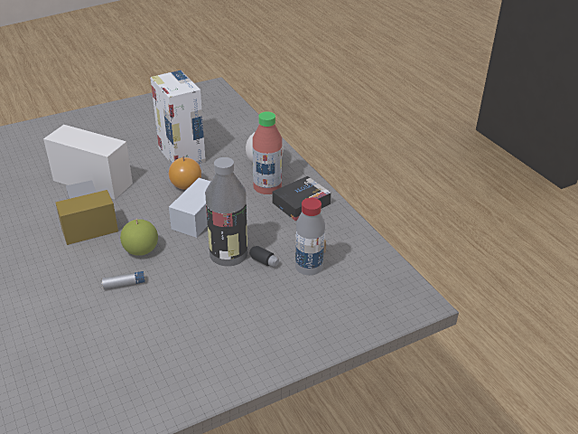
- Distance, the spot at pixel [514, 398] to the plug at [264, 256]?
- 1.07 meters
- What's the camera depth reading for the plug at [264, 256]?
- 1.13 meters
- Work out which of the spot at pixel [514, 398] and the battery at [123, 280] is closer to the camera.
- The battery at [123, 280]
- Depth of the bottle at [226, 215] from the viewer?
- 1.08 meters
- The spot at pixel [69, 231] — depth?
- 1.17 meters
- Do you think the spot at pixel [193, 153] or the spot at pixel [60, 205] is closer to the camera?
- The spot at pixel [60, 205]
